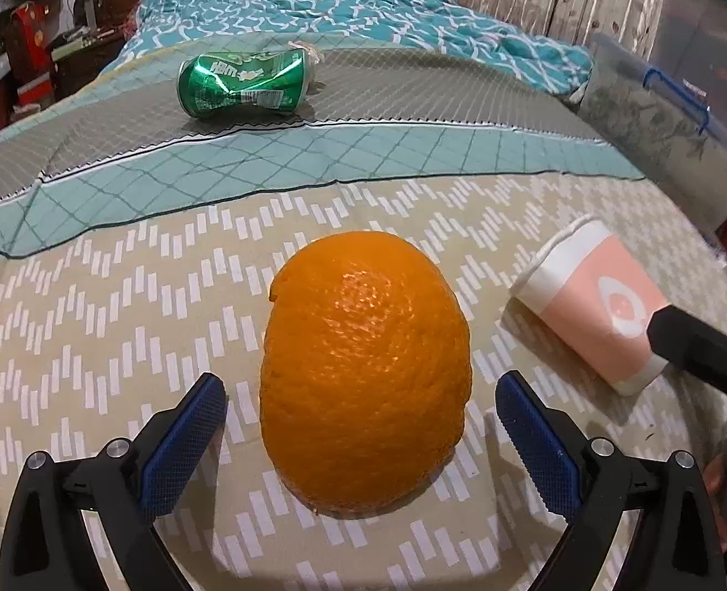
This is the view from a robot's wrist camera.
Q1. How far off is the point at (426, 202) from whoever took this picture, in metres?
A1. 0.202 metres

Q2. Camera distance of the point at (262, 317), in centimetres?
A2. 13.8 centimetres

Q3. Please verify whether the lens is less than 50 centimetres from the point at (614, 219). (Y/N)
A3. Y

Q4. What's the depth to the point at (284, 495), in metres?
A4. 0.100 metres

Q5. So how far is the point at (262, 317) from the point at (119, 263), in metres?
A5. 0.086 metres

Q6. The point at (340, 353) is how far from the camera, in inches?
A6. 3.4 inches

